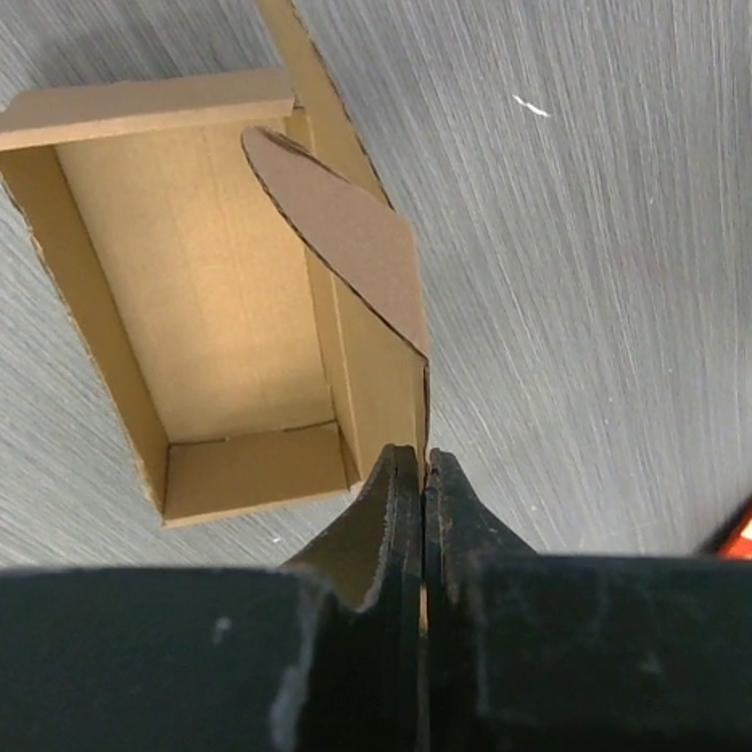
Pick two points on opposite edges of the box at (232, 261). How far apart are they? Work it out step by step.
Real size ≈ 19.0 cm
Endpoints: (149, 83), (339, 489)
Apparent size = √((339 - 149)² + (489 - 83)²) = 448 px
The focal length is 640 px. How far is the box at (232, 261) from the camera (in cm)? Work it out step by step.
Distance = focal length × real size / apparent size = 640 × 19.0 / 448 = 27.1 cm
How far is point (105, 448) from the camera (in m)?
0.312
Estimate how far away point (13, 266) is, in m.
0.251
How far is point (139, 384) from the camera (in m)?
0.291
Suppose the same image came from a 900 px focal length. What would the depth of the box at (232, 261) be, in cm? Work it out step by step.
Distance = focal length × real size / apparent size = 900 × 19.0 / 448 = 38.2 cm
